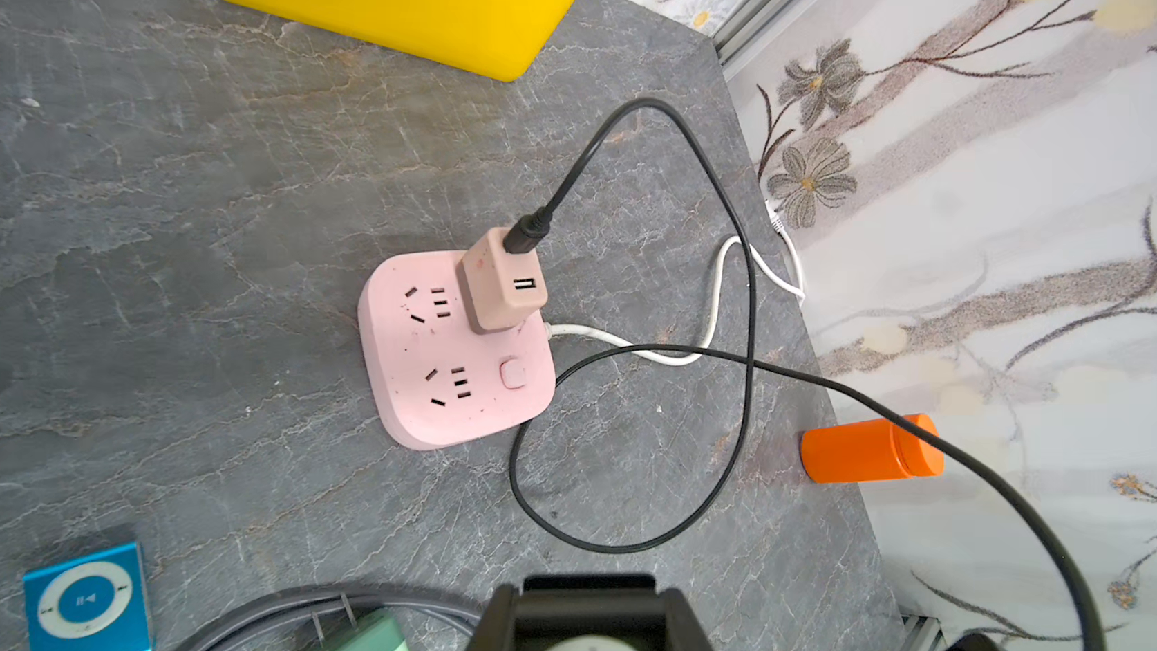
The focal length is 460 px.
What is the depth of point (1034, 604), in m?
0.506
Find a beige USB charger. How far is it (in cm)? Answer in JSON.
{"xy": [504, 283], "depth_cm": 22.5}
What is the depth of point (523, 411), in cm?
26.5
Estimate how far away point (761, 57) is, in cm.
64.5
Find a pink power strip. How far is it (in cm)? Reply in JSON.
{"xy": [456, 355], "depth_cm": 24.9}
